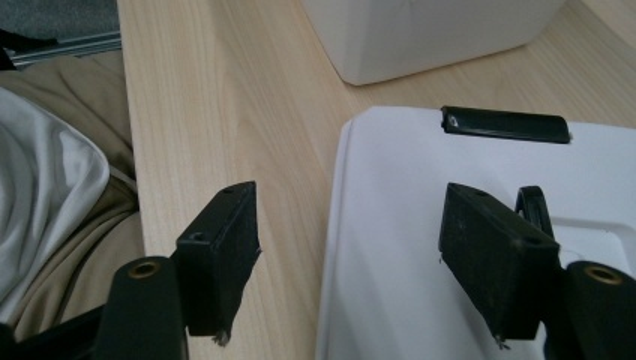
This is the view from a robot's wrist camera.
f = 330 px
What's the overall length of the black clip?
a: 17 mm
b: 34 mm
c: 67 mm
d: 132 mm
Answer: c
